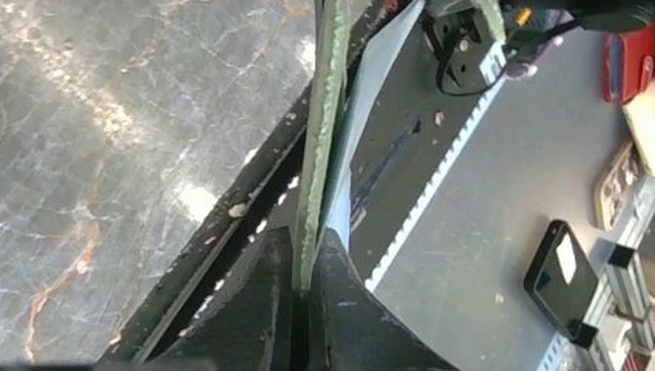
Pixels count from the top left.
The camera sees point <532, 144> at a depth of 61.4 cm.
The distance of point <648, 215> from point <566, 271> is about 26.6 cm.
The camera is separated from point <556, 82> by 62.2 cm.
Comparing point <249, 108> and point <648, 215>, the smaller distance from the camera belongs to point <249, 108>.
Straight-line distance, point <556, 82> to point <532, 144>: 6.4 cm.
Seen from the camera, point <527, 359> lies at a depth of 72.4 cm.
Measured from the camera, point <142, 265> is 34.2 cm away.
